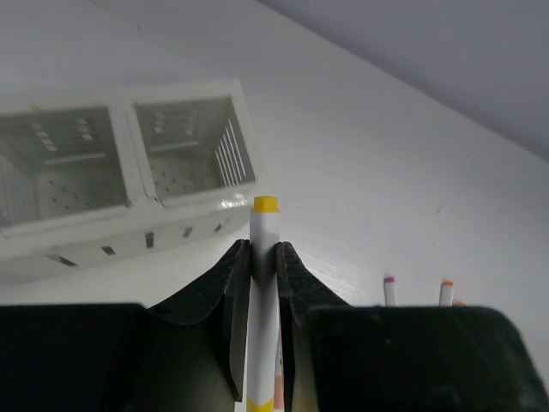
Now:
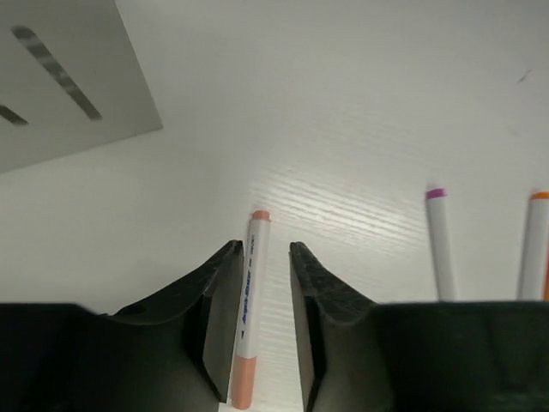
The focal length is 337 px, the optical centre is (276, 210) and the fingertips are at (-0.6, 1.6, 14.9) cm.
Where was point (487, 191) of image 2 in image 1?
[418, 279]
